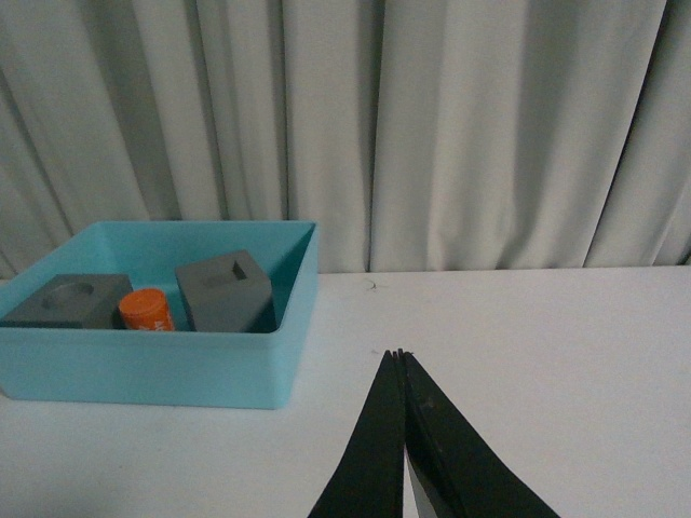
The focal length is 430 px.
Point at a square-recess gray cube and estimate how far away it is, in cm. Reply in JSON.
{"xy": [224, 288], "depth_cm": 47.4}
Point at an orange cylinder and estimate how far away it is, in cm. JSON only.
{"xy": [145, 310], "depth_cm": 44.8}
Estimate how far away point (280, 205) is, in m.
0.596
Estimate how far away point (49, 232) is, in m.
0.630
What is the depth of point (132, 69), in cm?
51.2
